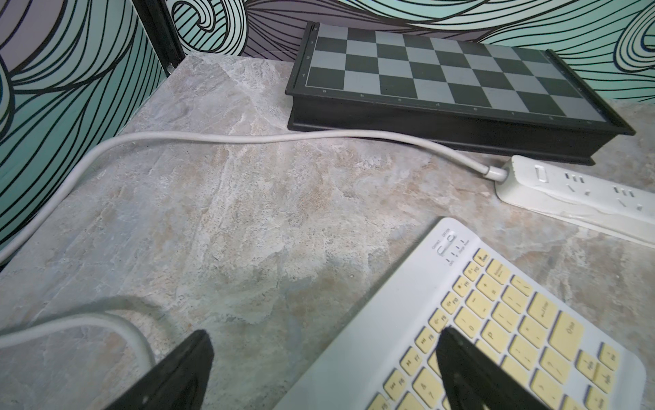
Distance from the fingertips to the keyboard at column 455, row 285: 13.2 cm.
